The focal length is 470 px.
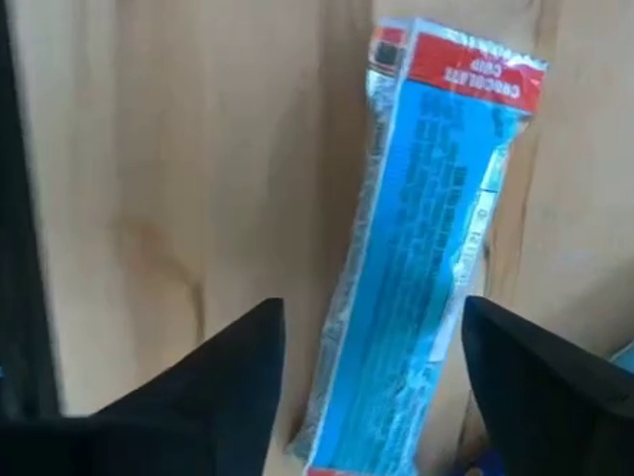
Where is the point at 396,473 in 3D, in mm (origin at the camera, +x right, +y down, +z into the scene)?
(22, 66, 130)

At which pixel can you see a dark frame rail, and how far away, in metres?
(3, 206), 0.146 metres

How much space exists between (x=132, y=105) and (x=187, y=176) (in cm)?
2.4

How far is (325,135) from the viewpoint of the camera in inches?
4.93

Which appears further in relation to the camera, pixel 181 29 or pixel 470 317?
pixel 181 29

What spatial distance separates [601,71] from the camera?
0.363 ft

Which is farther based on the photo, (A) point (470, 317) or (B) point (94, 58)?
(B) point (94, 58)

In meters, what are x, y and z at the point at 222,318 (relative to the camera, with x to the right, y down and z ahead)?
(-0.029, 0.025, 0.146)

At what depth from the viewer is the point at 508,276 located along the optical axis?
0.128 meters

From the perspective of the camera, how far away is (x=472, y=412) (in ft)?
0.462

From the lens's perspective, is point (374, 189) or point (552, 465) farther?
point (374, 189)

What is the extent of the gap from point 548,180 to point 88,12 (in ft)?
0.427

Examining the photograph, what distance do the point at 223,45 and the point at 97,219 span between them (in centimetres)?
6.5

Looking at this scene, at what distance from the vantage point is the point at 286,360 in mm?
146

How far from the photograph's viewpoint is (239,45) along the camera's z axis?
12.2 cm

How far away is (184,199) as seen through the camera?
136 mm

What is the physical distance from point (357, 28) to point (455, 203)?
0.166ft

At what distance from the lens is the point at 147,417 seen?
59mm
